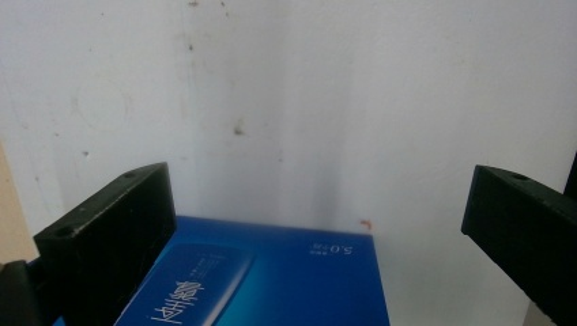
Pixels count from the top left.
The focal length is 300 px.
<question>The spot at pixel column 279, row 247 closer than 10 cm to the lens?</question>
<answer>no</answer>
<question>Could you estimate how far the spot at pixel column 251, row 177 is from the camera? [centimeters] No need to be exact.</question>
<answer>Looks like 26 cm.</answer>
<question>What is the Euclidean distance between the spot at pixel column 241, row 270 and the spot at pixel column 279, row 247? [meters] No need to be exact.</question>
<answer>0.04 m or so.</answer>
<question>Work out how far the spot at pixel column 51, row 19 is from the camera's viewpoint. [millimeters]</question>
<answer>Looks like 244 mm.</answer>
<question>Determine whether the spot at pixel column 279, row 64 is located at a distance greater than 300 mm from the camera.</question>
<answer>no</answer>
